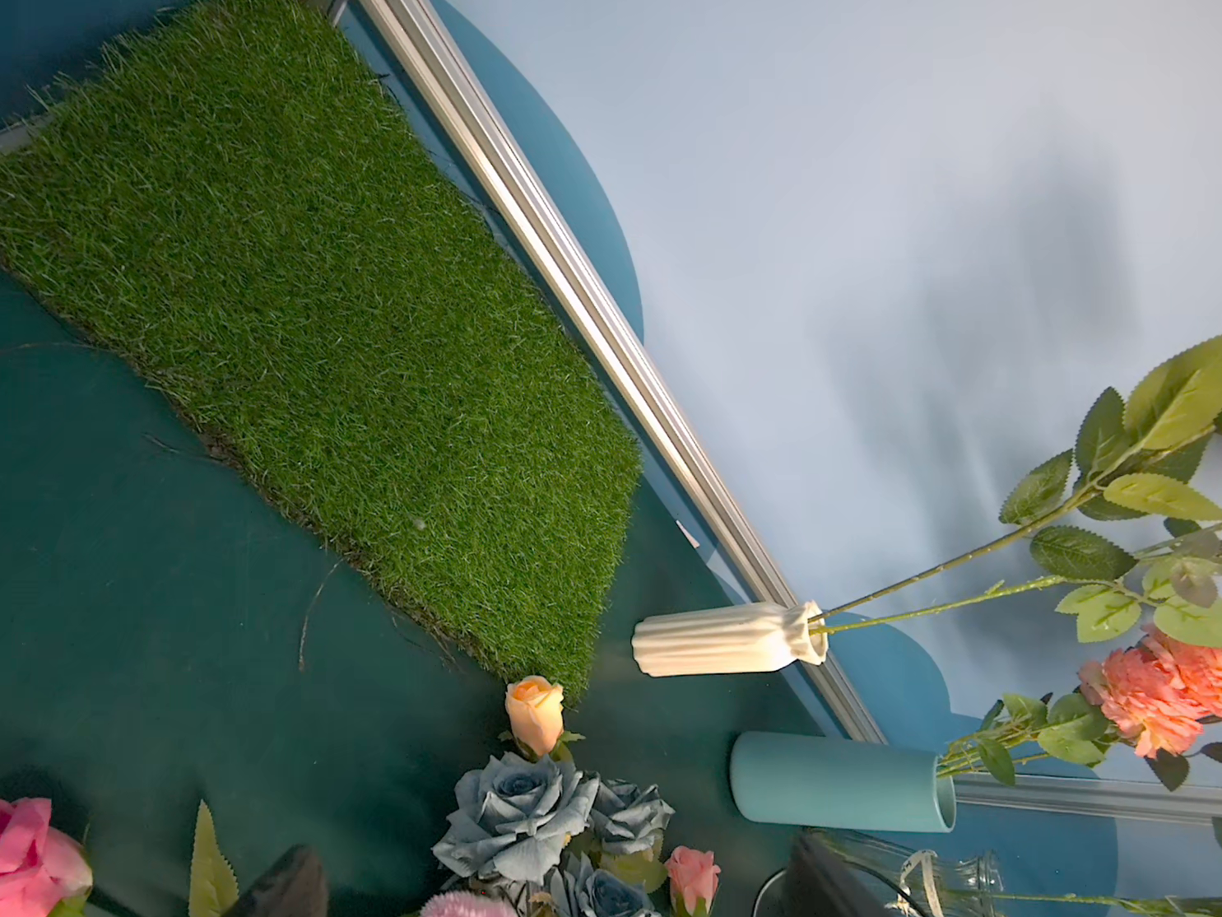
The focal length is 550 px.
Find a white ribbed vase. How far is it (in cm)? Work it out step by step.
Location: (754, 635)
Edges: (632, 643), (818, 634)
Size in pixels = sqrt((818 - 632)^2 + (643 - 634)^2) = 186 px
Actual size: about 17.1 cm
Depth = focal length * actual size / size in pixels = 550 * 17.1 / 186 = 50.6 cm
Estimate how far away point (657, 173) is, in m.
0.437
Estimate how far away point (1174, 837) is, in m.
0.688
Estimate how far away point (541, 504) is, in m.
0.488
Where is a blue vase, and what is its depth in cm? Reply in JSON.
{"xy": [836, 784], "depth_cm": 57.0}
